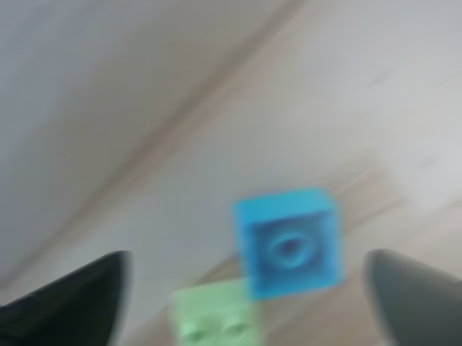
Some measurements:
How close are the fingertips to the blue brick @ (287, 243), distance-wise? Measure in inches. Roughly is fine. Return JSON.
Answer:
{"estimate_in": 1}
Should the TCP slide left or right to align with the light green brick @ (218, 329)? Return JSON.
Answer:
{"estimate": "left"}
